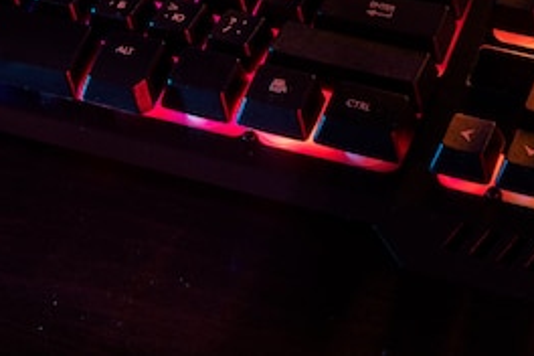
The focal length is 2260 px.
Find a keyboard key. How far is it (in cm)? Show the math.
Position in the image: (354, 59)
Endpoints: (276, 41), (431, 77)
Size in pixels = sqrt((431 - 276)^2 + (77 - 41)^2) = 159 px
True size ≈ 4.8 cm
Distance = focal length * true size / size in pixels = 2260 * 4.8 / 159 = 68.2 cm
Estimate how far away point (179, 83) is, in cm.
68.2
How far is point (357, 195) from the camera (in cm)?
66.8
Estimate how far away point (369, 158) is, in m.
0.67
